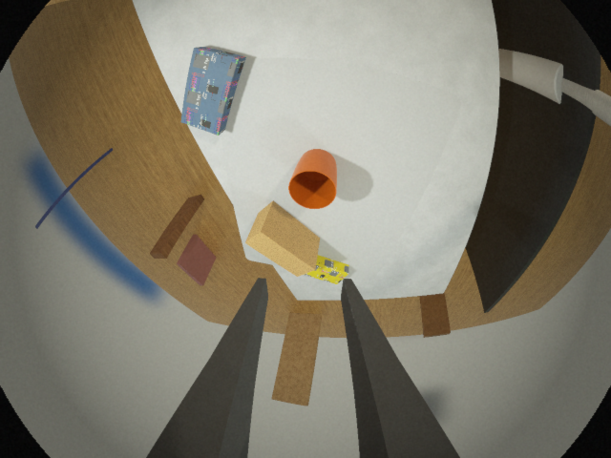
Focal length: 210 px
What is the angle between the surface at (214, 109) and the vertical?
90°

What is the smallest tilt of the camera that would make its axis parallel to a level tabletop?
42°

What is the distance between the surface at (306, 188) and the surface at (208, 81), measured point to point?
26 cm

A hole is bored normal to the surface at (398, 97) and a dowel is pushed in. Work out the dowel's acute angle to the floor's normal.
0°

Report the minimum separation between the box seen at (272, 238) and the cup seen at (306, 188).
10 cm

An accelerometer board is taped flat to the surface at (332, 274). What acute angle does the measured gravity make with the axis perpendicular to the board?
2°

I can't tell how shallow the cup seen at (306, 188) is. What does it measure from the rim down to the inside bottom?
8 cm

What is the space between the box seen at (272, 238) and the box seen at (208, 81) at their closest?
18 cm

